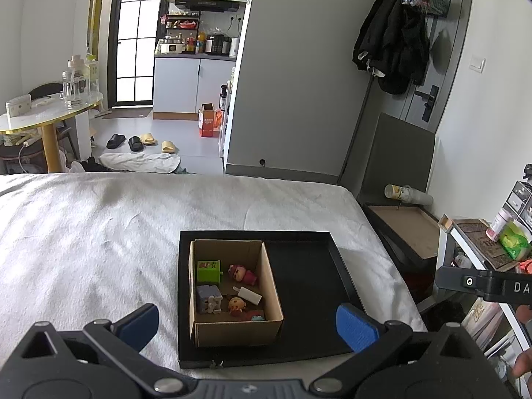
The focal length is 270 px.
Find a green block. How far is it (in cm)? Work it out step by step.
Position in the image: (209, 271)
Edges: (208, 283), (209, 261)
Span in pixels = √((209 - 208)² + (283 - 261)²) = 22 px
Real span ≈ 4.4 cm
Distance = focal length · real span / span in pixels = 270 · 4.4 / 22 = 54.0 cm
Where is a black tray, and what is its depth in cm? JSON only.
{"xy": [311, 280], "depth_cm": 62.5}
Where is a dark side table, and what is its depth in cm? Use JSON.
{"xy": [410, 230], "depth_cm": 89.4}
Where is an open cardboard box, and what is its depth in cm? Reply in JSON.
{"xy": [235, 329], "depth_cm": 42.0}
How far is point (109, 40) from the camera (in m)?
2.21
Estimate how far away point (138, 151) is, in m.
1.96
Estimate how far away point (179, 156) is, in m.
2.01
